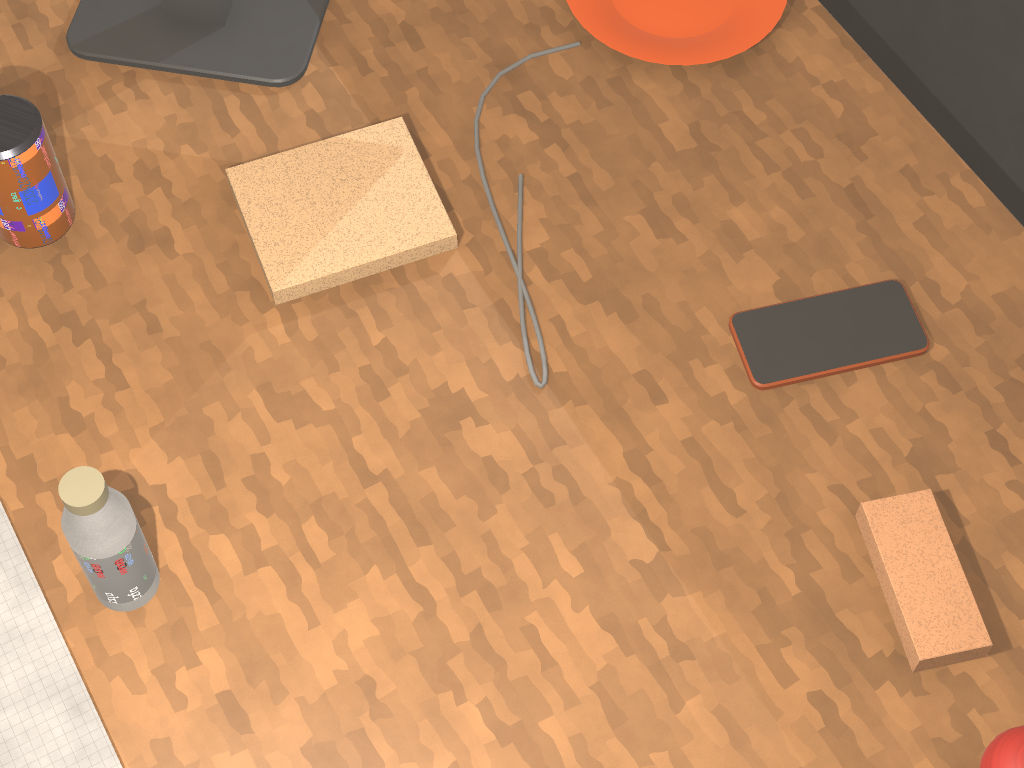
Query: What depth does the camera see the box at (340, 210) at? Reply in plain English.
Result: About 1.34 meters.
Query: how far away is the point at (793, 297) from the camera in this shot
Reply in plain English.
Result: Somewhere near 1.32 meters.
Query: how far away is the point at (153, 568) from the camera in this shot
Reply in plain English.
Result: About 1.16 meters.
Query: What's the depth to the point at (478, 473)? Reply in plain English.
Result: The point at (478, 473) sits about 1.23 meters away.
Query: What's the depth to the point at (411, 238)? Reply in plain English.
Result: Approximately 1.32 meters.
Query: Which of these is closer to the viewer: the point at (505, 575) or the point at (148, 61)? Reply in plain English.
Result: Going with the point at (505, 575).
Query: what's the real distance the point at (793, 297) to the box at (340, 210)
Reply in plain English.
Result: Estimated: 0.38 meters.
